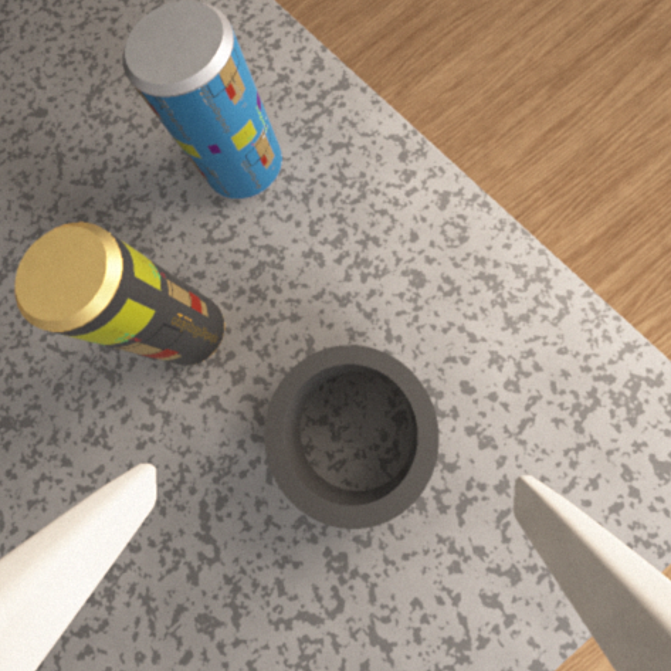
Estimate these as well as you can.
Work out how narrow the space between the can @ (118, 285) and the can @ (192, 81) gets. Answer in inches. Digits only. 3.3
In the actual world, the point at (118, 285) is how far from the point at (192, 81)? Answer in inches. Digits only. 4.7
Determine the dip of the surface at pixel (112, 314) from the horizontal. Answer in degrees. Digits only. 90
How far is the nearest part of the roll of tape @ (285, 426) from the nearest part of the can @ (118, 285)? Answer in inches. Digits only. 2.6
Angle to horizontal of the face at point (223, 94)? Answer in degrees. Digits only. 90
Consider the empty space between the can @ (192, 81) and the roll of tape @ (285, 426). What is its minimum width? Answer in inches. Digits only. 5.7
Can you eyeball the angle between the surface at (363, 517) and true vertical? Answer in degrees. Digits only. 90
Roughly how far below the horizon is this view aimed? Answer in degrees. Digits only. 77
